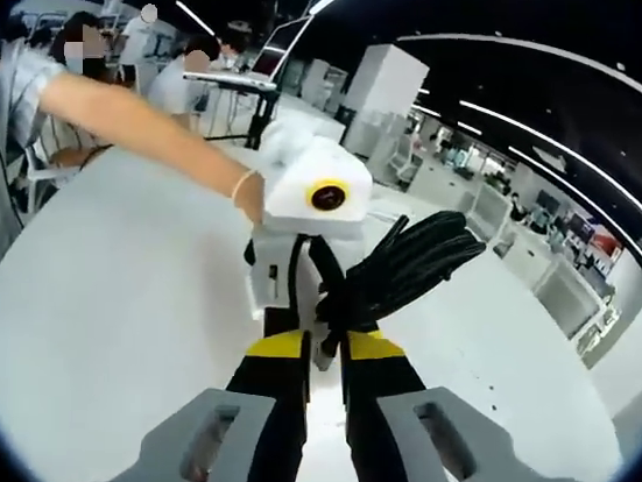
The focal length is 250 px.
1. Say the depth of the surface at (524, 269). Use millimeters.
About 1488mm
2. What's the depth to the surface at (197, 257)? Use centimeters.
About 26.3cm
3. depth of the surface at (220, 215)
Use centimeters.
About 34.4cm
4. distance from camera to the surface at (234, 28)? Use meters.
About 3.534m
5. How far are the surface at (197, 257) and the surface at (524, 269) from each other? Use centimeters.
About 219.4cm
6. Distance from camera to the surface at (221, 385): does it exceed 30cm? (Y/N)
N
